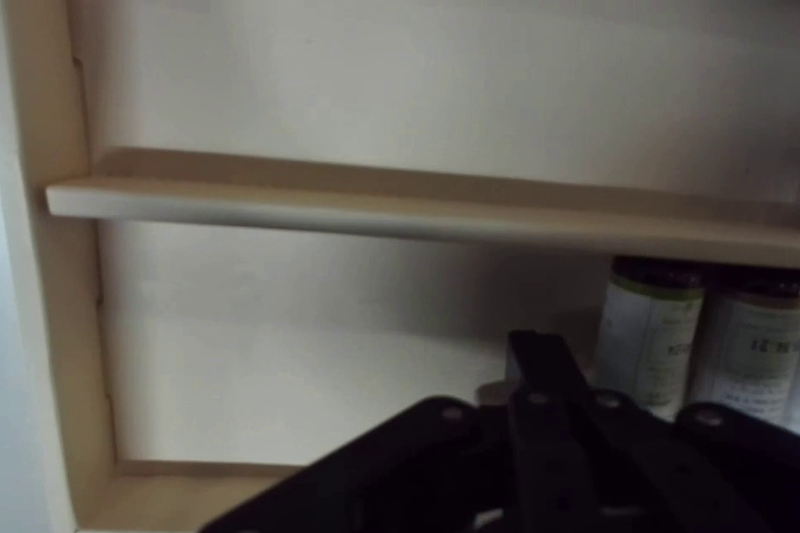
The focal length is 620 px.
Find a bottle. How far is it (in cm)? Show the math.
Location: (654, 299)
Endpoints: (600, 326), (692, 344)
Span in pixels = √((692 − 600)² + (344 − 326)²) = 94 px
True span ≈ 2.4 cm
Distance = focal length × true span ÷ span in pixels = 620 × 2.4 ÷ 94 = 15.8 cm
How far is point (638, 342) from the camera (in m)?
0.162
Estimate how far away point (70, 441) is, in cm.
17.2
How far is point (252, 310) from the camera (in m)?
0.174
